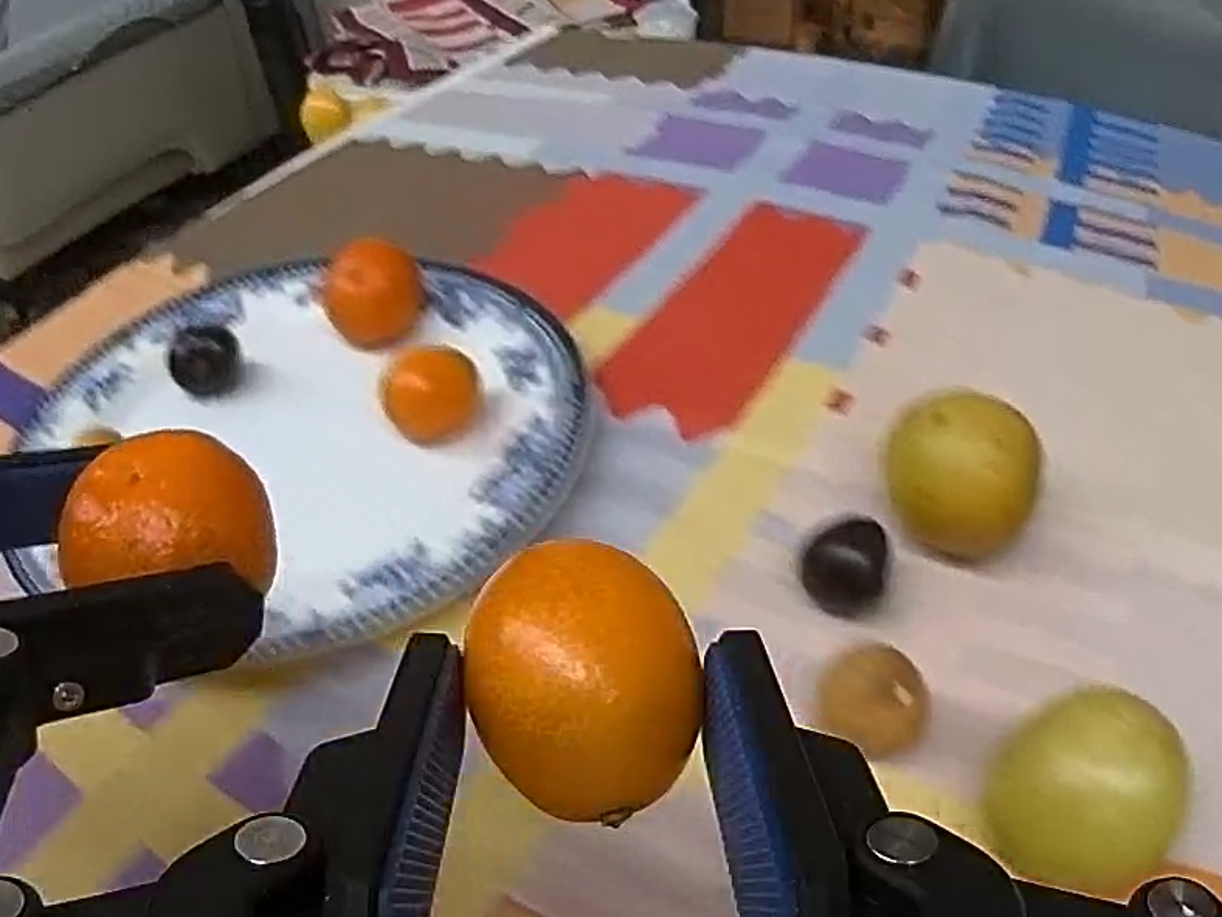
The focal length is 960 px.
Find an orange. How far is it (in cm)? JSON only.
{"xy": [580, 654], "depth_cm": 11.0}
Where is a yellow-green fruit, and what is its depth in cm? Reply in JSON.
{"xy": [959, 450], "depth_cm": 25.0}
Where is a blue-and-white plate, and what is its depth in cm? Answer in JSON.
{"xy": [391, 528], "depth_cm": 29.1}
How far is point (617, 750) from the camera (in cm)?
10.6
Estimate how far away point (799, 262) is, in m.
0.42
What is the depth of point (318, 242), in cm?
45.9
